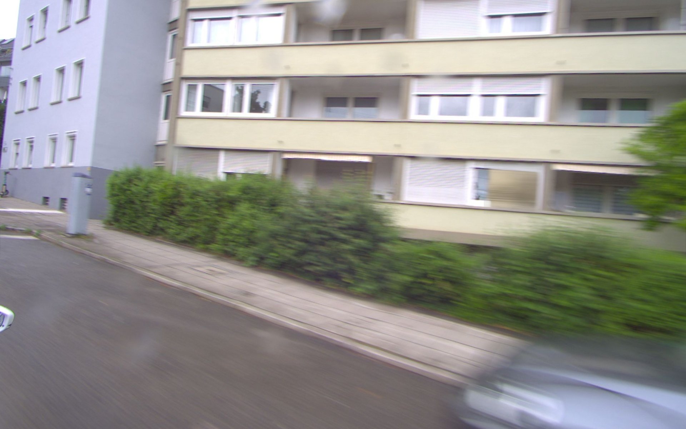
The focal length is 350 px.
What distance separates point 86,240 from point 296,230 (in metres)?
6.40

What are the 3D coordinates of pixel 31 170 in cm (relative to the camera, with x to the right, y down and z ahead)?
(-1517, -251, 1709)

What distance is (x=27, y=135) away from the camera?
17593mm

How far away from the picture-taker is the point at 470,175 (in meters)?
11.9

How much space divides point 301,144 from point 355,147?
6.87 ft

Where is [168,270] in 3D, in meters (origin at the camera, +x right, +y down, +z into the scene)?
(-3.72, 0.94, 7.46)

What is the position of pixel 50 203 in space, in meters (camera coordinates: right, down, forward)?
(-13.15, -0.88, 15.76)

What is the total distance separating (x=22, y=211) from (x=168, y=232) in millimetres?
8440

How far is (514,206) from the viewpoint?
38.0ft

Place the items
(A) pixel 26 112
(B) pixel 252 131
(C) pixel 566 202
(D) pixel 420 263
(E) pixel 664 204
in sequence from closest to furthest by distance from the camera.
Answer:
(D) pixel 420 263
(E) pixel 664 204
(C) pixel 566 202
(B) pixel 252 131
(A) pixel 26 112

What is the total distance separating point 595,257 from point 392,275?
3.31 m

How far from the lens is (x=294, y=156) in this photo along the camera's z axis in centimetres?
1330

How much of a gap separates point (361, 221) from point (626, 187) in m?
10.7

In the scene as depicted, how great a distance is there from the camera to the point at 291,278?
8062mm

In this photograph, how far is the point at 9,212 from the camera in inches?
526

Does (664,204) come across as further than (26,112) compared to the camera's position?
No

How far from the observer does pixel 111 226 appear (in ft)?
41.6

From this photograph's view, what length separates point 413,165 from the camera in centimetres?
1231

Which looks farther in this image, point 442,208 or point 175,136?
point 175,136

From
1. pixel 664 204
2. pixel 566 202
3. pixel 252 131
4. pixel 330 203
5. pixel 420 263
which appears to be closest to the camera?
pixel 420 263

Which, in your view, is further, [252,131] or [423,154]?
[252,131]

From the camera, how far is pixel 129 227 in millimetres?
11902

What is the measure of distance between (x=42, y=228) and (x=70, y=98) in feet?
25.6
